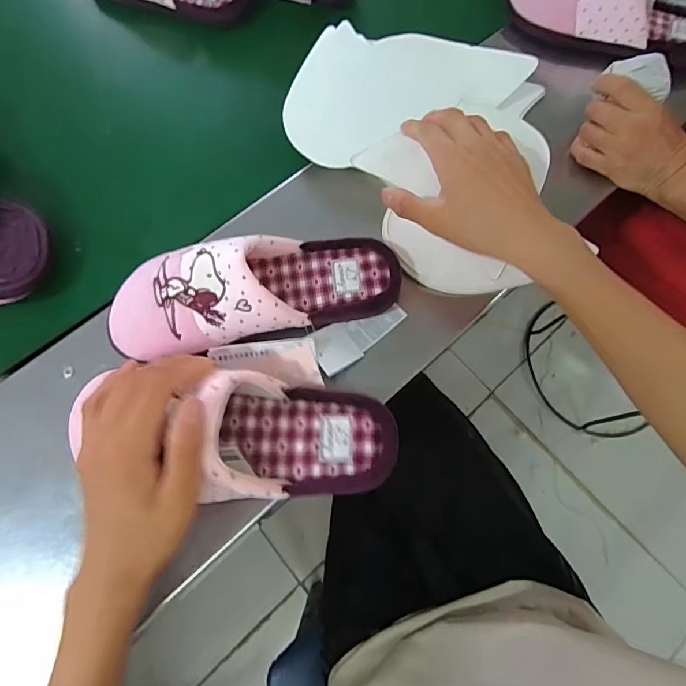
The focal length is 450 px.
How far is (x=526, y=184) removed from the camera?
0.330 metres

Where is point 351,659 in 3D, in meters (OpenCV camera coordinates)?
(0.010, 0.293, 0.454)

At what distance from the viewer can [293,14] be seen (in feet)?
1.858

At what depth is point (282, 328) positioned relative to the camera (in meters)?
0.383

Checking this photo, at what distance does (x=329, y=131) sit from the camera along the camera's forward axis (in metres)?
0.458

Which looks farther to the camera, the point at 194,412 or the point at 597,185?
the point at 597,185

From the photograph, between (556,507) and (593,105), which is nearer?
(593,105)

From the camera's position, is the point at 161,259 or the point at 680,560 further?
the point at 680,560

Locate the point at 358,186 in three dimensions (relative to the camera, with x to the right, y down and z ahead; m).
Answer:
(0.018, -0.171, 0.467)

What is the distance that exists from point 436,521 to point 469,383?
2.056 feet

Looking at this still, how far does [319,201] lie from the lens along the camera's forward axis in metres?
0.468

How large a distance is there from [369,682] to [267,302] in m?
0.355

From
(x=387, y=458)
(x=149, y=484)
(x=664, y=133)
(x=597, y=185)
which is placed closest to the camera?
(x=149, y=484)

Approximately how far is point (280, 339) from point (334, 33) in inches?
14.09

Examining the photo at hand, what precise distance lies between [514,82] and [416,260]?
222 mm

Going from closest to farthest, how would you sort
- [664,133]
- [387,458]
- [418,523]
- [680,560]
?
[387,458] → [664,133] → [418,523] → [680,560]

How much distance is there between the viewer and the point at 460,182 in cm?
32.5

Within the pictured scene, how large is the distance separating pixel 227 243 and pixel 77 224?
0.219 m

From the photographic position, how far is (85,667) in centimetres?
29.9

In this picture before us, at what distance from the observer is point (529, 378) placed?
1094 mm

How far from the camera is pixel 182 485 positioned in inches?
11.62

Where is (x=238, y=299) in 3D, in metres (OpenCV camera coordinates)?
(-0.082, -0.036, 0.354)

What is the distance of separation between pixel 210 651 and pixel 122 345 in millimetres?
848
